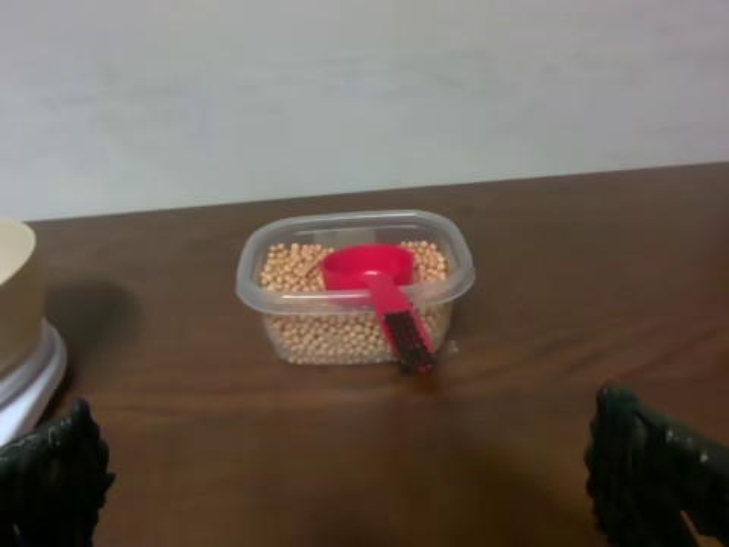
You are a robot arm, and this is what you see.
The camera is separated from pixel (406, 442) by 29.7 centimetres.
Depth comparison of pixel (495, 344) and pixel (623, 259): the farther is pixel (623, 259).
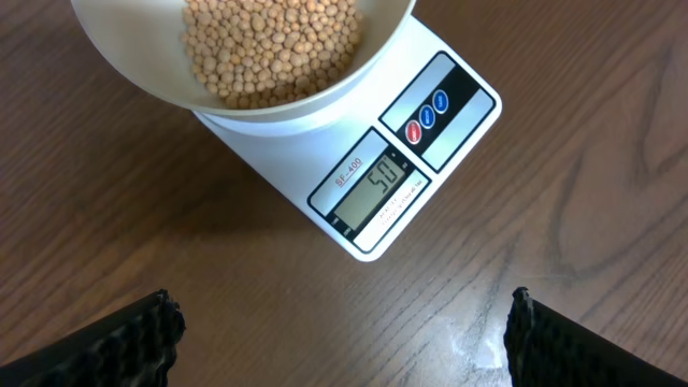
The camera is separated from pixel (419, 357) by 24.2 centimetres.
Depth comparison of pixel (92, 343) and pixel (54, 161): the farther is pixel (54, 161).
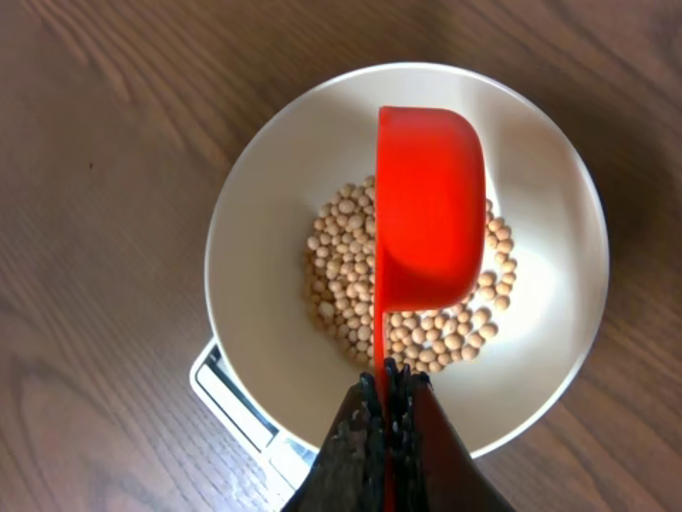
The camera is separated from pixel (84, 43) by 40.8 centimetres.
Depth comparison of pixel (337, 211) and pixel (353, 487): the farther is pixel (337, 211).
